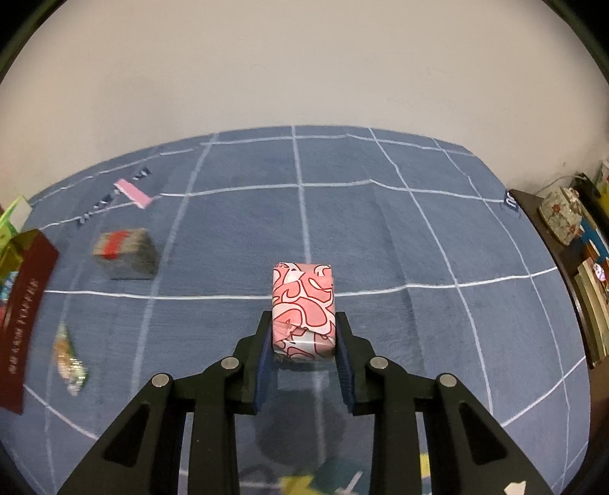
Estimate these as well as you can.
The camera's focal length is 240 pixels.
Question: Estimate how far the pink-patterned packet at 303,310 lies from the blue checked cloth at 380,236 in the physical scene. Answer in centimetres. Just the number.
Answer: 11.7

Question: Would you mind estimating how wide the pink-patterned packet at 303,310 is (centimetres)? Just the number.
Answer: 2.9

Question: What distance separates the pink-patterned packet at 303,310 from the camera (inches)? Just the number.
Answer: 4.2

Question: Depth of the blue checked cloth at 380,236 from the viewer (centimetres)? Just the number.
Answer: 19.4

